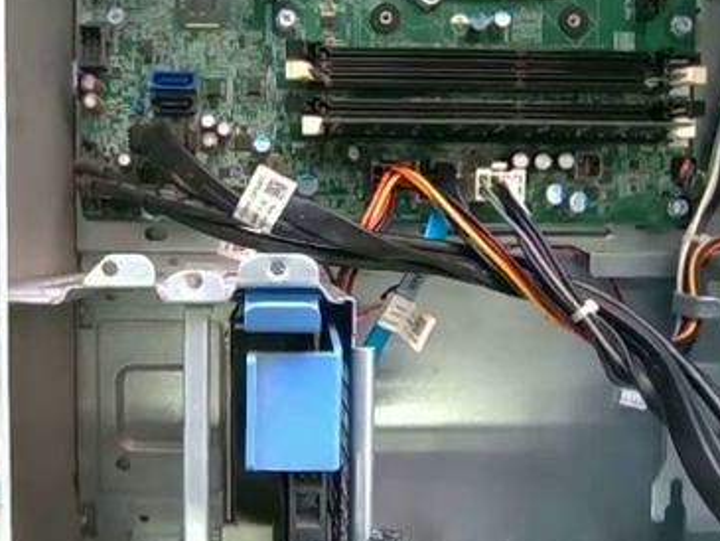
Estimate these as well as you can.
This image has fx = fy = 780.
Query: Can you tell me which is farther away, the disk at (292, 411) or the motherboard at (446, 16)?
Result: Of the disk at (292, 411) and the motherboard at (446, 16), the one sitting further away is the motherboard.
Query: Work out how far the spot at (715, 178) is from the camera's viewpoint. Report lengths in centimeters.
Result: The spot at (715, 178) sits 32.1 centimeters from the camera.
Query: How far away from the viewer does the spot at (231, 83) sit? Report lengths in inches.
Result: The spot at (231, 83) has a depth from the camera of 12.0 inches.
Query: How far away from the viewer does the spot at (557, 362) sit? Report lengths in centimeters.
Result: From the viewpoint of this photo, the spot at (557, 362) is 34.3 centimeters away.
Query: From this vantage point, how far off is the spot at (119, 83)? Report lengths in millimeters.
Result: The distance from the camera to the spot at (119, 83) is 298 millimeters.
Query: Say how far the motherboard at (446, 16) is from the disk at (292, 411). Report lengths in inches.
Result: As the crow flies, the motherboard at (446, 16) to the disk at (292, 411) is 7.9 inches.
